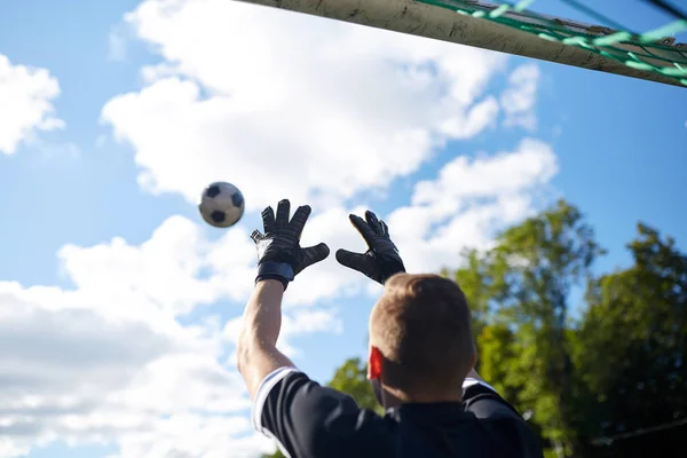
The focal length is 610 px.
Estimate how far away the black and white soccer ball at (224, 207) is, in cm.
374.4
